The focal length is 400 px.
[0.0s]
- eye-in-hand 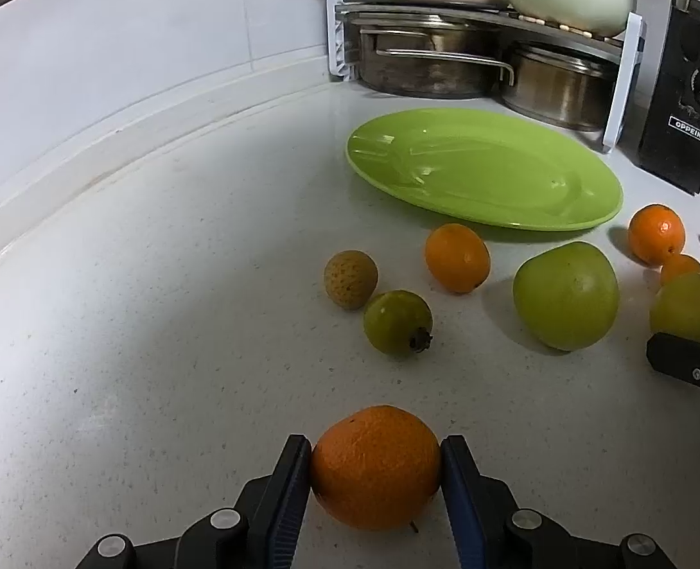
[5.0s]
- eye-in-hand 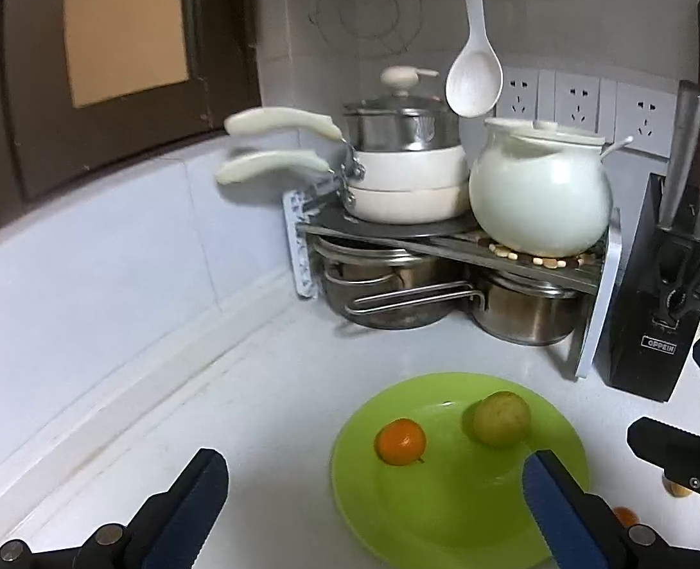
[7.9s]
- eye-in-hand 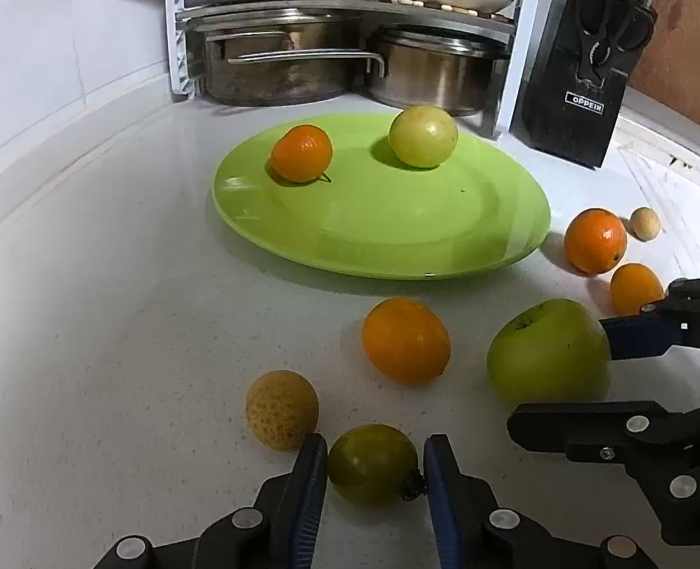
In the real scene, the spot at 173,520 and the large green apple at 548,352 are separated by 14 cm, point to point.
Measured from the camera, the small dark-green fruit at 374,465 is 10 cm away.
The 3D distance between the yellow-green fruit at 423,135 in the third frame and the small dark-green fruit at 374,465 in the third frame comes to 23 cm.
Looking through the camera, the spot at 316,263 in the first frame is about 22 cm away.
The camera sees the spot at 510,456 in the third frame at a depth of 13 cm.
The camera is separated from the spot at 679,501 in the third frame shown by 5 cm.
